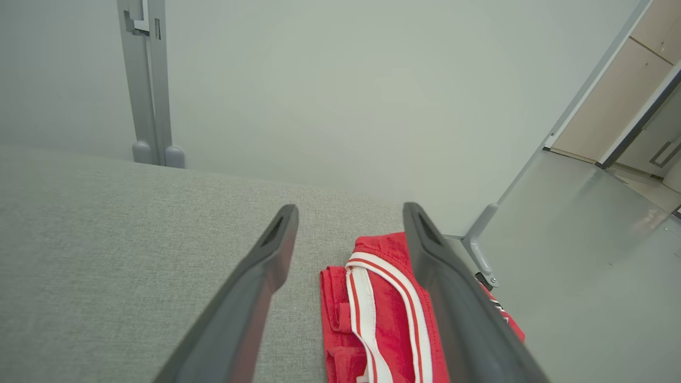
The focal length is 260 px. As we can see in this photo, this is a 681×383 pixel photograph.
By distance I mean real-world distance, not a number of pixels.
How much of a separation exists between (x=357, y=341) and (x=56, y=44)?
28.43 inches

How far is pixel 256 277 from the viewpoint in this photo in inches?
2.90

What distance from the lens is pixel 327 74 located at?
56.4 cm

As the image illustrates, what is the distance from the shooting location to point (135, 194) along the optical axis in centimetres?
28.9

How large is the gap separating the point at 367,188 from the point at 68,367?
66.3 cm

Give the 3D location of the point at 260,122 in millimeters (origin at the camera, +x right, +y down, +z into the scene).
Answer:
(-180, -157, 604)

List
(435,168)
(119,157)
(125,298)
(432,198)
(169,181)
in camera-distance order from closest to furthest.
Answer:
(125,298), (169,181), (119,157), (435,168), (432,198)

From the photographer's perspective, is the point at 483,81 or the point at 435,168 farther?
the point at 435,168

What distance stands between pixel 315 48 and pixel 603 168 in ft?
14.359

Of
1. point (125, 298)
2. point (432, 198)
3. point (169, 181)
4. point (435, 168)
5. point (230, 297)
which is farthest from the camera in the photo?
point (432, 198)

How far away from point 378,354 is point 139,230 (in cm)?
24.4

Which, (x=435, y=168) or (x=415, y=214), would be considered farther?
(x=435, y=168)

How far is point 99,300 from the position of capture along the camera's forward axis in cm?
18.7

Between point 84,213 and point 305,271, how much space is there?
0.724 ft

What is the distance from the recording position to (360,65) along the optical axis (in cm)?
56.2

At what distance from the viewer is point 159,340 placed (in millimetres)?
181

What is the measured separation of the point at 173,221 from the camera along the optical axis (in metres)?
0.270

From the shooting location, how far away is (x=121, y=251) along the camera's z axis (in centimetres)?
22.3

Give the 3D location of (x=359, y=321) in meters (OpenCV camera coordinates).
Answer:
(0.017, 0.109, 0.219)

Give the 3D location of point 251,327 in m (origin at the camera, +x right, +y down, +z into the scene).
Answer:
(-0.022, 0.034, 0.064)

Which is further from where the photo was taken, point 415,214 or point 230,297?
point 415,214

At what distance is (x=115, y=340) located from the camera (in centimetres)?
17.2

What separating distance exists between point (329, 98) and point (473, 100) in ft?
1.168
